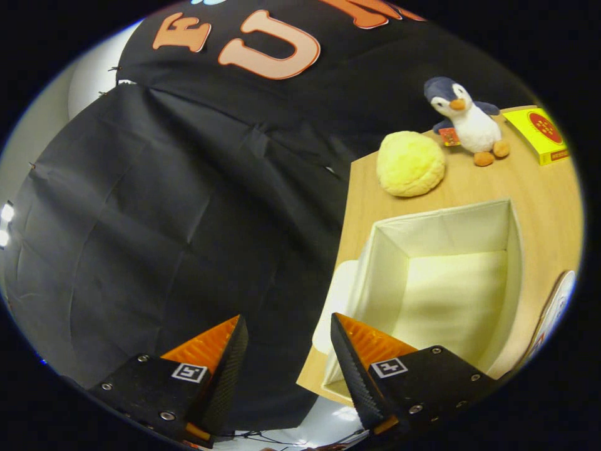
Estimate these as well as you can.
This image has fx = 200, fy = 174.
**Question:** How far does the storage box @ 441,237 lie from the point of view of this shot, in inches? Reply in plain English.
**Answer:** The estimated depth of the storage box @ 441,237 from the camera is 9.3 inches.

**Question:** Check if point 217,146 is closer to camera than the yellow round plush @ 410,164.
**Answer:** No.

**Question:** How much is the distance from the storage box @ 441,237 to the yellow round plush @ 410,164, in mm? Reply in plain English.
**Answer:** The straight-line distance between the storage box @ 441,237 and the yellow round plush @ 410,164 is 186 millimetres.

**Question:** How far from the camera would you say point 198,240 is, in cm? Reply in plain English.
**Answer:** Relative to the camera, point 198,240 sits at a depth of 65.5 centimetres.

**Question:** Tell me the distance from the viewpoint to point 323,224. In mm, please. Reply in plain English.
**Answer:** Looking through the camera, point 323,224 is about 1022 millimetres away.

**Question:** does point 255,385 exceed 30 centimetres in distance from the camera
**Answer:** Yes.

